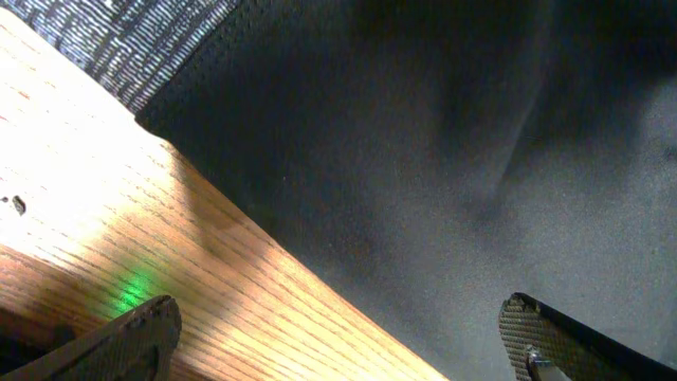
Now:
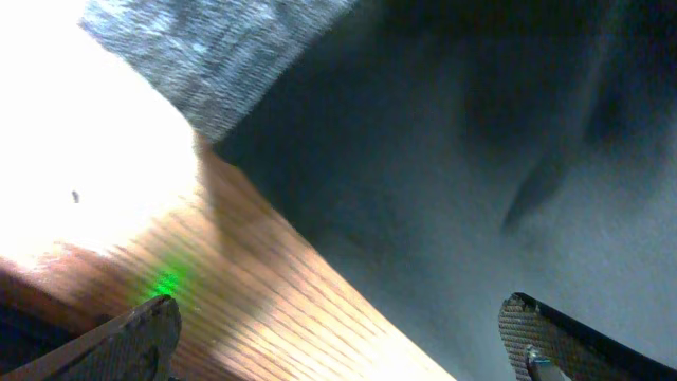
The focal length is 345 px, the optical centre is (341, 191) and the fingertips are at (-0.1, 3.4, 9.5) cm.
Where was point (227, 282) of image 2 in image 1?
[192, 285]
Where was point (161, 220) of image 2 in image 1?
[114, 224]
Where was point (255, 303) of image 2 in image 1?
[222, 304]
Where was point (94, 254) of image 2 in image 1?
[46, 263]
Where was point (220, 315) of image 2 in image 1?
[187, 319]
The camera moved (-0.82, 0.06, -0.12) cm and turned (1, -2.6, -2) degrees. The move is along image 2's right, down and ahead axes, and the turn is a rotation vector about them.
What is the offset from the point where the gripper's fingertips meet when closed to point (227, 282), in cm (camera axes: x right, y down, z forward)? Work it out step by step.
In image 1: (192, 285)
Lens distortion: small
With the camera's turn undone = (192, 285) rotated by (-1, 2.6, 2) degrees = (206, 285)
Disparity in x = 206 - 227 = -21 px
Pixels from centre = 206 - 341 = -135 px
Depth = (focal length * move right - pixels from centre * move ahead) / disparity = (345 * (-0.82) - (-135) * (-0.12)) / (-21) = (-282.9 - 16.2) / (-21) = -299.1 / (-21) = 14.2 cm
Right of the camera = (x - centre x) * depth / focal length = (227 - 341) * 14.2 / 345 = -4.7 cm
Down from the camera = (y - centre y) * depth / focal length = (282 - 191) * 14.2 / 345 = 3.7 cm
From the fingertips = (right, down, depth) - fingertips = (-4.7, 3.7, 14.2) - (-0.1, 3.4, 9.5) = (-4.6, 0.3, 4.7) cm
Would closing now pinch that exact spot? no
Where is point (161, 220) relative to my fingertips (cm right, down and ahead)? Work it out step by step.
In image 1: (114, 224)
Lens distortion: small
With the camera's turn undone = (114, 224) rotated by (-1, 2.6, 2) degrees = (134, 222)
Disparity in x = 134 - 161 = -27 px
Pixels from centre = 134 - 341 = -207 px
Depth = (focal length * move right - pixels from centre * move ahead) / disparity = (345 * (-0.82) - (-207) * (-0.12)) / (-27) = (-282.9 - 24.84) / (-27) = -307.74 / (-27) = 11.4 cm
Right of the camera = (x - centre x) * depth / focal length = (161 - 341) * 11.4 / 345 = -5.9 cm
Down from the camera = (y - centre y) * depth / focal length = (220 - 191) * 11.4 / 345 = 1.0 cm
From the fingertips = (right, down, depth) - fingertips = (-5.9, 1.0, 11.4) - (-0.1, 3.4, 9.5) = (-5.8, -2.4, 1.9) cm
Would closing now pinch that exact spot? no
